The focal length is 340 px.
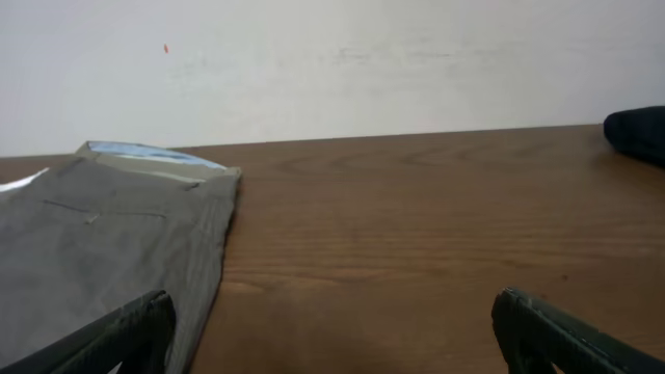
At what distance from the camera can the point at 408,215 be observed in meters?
0.416

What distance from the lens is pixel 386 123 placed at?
62.1cm

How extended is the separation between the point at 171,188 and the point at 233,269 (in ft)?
0.484

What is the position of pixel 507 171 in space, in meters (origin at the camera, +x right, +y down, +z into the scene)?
(0.258, -0.024, 0.504)

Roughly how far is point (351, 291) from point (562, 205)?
1.001ft

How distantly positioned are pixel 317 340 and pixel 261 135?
1.375 ft

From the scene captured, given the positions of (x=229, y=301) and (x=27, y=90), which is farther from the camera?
(x=27, y=90)

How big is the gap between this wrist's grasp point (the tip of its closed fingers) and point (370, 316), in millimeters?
213

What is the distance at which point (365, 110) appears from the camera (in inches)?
23.78

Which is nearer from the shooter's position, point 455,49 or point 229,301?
point 229,301

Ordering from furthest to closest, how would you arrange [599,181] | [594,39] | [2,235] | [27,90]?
[594,39] > [27,90] > [599,181] > [2,235]

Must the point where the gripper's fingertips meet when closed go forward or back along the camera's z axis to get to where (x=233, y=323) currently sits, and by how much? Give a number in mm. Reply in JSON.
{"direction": "forward", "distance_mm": 191}

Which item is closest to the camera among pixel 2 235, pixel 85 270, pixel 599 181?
pixel 85 270

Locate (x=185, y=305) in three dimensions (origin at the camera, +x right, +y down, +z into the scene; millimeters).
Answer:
(-125, 98, 280)

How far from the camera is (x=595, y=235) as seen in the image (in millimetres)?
375

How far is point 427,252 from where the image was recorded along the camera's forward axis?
0.357 metres

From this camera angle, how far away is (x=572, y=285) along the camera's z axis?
0.314 m

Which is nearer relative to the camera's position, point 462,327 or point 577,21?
point 462,327

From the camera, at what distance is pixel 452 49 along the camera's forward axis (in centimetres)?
56.4

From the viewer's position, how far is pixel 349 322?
285mm

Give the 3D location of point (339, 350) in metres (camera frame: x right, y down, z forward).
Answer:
(0.003, 0.128, 0.264)

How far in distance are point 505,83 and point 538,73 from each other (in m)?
0.061

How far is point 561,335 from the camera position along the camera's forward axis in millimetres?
68

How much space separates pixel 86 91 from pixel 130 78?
0.077 metres

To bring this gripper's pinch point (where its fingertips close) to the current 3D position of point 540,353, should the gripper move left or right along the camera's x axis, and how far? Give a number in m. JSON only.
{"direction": "right", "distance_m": 0.047}

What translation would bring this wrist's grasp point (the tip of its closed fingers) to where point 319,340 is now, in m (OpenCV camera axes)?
(-0.012, 0.090, 0.177)

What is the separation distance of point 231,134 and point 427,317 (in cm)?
46.1
